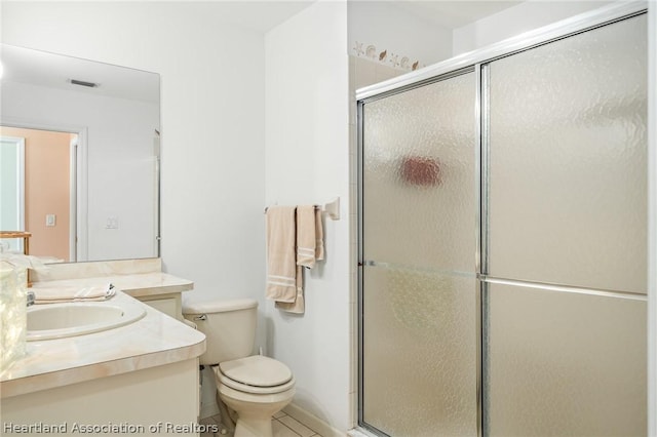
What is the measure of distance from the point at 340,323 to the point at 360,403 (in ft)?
1.40

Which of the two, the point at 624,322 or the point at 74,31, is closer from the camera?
the point at 624,322

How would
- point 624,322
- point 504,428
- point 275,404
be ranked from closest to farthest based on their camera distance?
1. point 624,322
2. point 504,428
3. point 275,404

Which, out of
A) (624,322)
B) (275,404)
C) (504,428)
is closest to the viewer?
(624,322)

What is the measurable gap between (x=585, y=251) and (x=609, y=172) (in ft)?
0.86

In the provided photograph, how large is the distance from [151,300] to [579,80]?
6.30 ft

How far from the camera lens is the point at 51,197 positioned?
2195 millimetres

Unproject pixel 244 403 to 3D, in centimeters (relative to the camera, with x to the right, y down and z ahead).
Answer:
(-40, 88, 209)

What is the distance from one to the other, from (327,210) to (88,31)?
5.11 ft

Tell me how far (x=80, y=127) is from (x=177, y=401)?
178cm

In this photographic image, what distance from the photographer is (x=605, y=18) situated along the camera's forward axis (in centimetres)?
138

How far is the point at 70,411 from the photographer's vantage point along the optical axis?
924 mm

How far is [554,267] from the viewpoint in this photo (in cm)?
151

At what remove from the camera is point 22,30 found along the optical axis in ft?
6.98

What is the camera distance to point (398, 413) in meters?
2.11

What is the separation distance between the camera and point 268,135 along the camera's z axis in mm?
2893

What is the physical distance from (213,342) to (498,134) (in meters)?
1.79

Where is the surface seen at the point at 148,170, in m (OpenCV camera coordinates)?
(-1.01, -0.27, 2.47)

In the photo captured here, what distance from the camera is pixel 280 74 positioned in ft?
9.14

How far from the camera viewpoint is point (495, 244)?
1686mm

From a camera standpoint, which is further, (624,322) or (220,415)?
(220,415)

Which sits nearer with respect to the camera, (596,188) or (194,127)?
(596,188)

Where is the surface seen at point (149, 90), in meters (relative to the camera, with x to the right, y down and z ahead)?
(-1.00, -0.72, 2.47)
